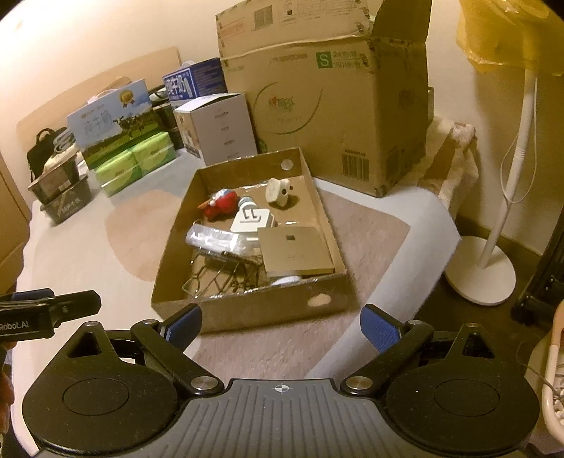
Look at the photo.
Input: Judging from the image, how far is the tan flat card at (294, 254) from the red toy at (220, 205)? Answer in centimetres. Format: JSON
Output: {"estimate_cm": 17.9}
Input: Judging from the image, how far is the cream round plug at (279, 188) from the shallow cardboard tray at (246, 310)? Answer in centimetres. Format: JSON
Output: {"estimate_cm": 23.1}
Input: Judging from the image, how far is the large cardboard box at (327, 113) from the fan stand at (493, 247)? Answer in centimetres. Format: JSON
Output: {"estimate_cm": 74.6}
Input: Judging from the image, how far is the white plug adapter at (252, 221) from the point at (159, 225)? Answer in centimetres. Format: JSON
Output: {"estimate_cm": 22.7}
Input: Judging from the image, how far is the point at (468, 209) from the point at (151, 317)? Answer in centimetres. Format: JSON
Output: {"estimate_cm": 110.5}
Input: Judging from the image, how far is the point at (302, 52) from the point at (283, 49)? Answer in centimetres. Format: JSON
Output: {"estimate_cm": 4.2}
Input: Tell me the distance between the camera and the fan stand at (493, 247). Answer in centimetres. Format: JSON
Output: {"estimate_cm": 68.7}
